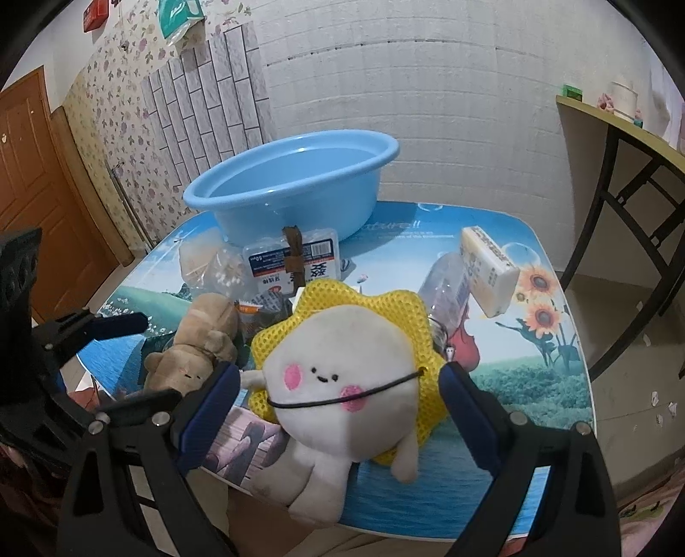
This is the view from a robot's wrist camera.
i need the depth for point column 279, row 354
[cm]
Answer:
Approximately 12.6 centimeters
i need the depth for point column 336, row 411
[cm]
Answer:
Approximately 10.3 centimeters
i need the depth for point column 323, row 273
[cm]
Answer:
Approximately 22.7 centimeters
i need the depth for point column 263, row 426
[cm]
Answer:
Approximately 15.0 centimeters
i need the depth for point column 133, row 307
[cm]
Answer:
Approximately 26.8 centimeters
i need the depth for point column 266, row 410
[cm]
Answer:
Approximately 13.4 centimeters
